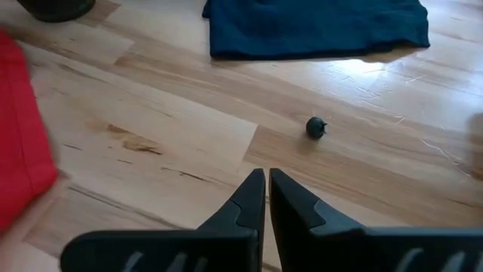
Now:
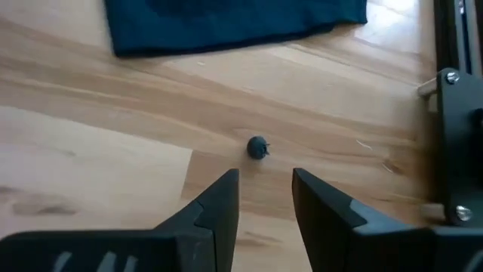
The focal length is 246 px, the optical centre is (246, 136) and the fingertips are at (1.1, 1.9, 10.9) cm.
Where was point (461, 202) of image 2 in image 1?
out of view
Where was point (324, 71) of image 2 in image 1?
[386, 80]
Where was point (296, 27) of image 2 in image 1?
[357, 45]
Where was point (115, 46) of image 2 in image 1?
[211, 50]
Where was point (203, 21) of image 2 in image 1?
[277, 38]
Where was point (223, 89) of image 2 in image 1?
[289, 85]
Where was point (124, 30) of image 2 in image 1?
[220, 41]
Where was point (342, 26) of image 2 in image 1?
[403, 48]
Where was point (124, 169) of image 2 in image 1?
[202, 131]
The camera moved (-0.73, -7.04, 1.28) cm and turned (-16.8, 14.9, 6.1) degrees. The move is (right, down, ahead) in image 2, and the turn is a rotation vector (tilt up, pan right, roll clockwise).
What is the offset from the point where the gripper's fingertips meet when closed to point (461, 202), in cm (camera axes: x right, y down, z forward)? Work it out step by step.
In image 1: out of view, so can't triangulate
Depth: about 17.3 cm
Right of the camera: about 15.3 cm
Down from the camera: about 4.7 cm
Offset = (right, down, depth) - fingertips = (15.3, 4.7, 17.3) - (1.1, 1.9, 10.9) = (14.2, 2.8, 6.4) cm
If I closed now, would that point be between the fingertips? no
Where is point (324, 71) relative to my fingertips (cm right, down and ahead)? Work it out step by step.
In image 1: (386, 80)
Lens distortion: small
Without the rotation = (386, 80) rotated by (16.8, -14.9, -6.1) degrees = (311, -5)
Shift in y = -5 - 71 = -76 px
Pixels from centre = -5 - 136 = -141 px
Depth = (focal length * move down - pixels from centre * move ahead) / shift = (246 * (-7.04) - (-141) * 1.28) / (-76) = (-1731.84 - (-180.48)) / (-76) = -1551.36 / (-76) = 20.4 cm
Right of the camera = (x - centre x) * depth / focal length = (324 - 246) * 20.4 / 246 = 6.5 cm
Down from the camera = (y - centre y) * depth / focal length = (71 - 136) * 20.4 / 246 = -5.4 cm
Offset = (right, down, depth) - fingertips = (6.5, -5.4, 20.4) - (1.1, 1.9, 10.9) = (5.4, -7.3, 9.5) cm
If I closed now, would that point be between the fingertips? no
